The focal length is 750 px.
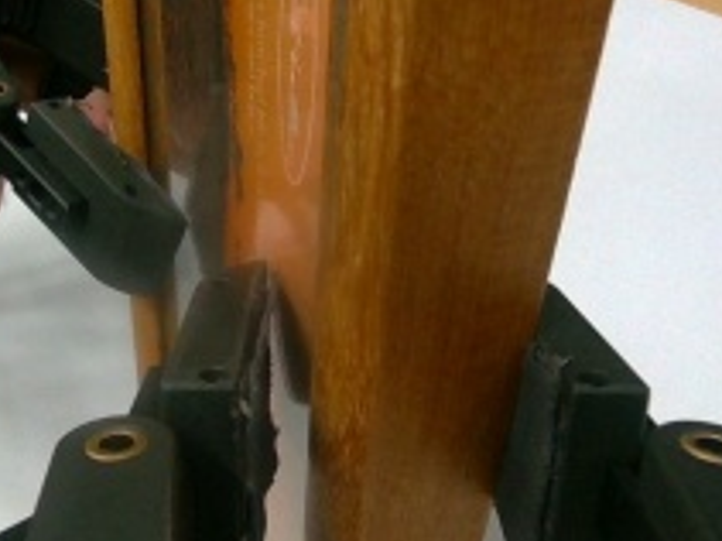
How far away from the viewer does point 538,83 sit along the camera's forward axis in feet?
0.215

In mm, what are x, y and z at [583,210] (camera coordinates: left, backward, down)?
(-94, -328, -25)

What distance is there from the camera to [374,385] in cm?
7.3

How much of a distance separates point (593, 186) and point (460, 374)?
0.283m

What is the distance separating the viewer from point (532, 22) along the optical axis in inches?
2.46

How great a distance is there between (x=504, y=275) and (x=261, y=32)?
4.3cm

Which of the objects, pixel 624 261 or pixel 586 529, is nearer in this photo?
pixel 586 529

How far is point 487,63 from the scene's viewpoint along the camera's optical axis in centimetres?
6.2

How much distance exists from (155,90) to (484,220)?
0.319 feet

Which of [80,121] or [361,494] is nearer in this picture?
[361,494]

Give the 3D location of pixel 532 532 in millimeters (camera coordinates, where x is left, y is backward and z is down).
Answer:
(-18, -79, 28)

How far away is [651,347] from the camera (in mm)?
269

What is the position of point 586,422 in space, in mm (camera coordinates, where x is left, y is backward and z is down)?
(-22, -73, 15)

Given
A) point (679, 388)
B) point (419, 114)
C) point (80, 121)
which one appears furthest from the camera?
point (679, 388)

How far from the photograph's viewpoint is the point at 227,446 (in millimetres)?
73

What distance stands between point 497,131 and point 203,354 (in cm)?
3.8

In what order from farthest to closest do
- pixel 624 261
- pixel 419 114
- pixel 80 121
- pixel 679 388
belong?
1. pixel 624 261
2. pixel 679 388
3. pixel 80 121
4. pixel 419 114

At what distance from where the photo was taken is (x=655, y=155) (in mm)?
352

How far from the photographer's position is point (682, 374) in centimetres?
25.8

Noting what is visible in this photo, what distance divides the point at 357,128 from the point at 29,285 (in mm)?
316

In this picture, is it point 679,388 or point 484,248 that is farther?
point 679,388

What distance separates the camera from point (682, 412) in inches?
9.72

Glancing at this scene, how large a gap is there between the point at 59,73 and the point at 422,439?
0.172 metres
